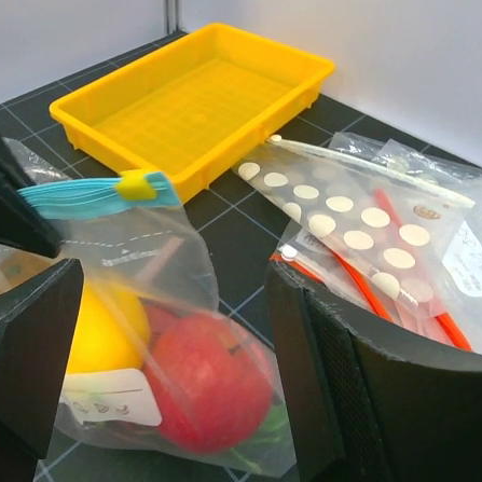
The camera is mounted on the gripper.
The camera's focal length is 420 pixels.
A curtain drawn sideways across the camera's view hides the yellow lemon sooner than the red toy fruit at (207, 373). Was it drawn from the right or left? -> left
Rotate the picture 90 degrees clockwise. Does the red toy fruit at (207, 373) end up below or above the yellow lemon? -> below
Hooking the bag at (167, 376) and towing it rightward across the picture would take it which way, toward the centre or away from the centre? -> toward the centre
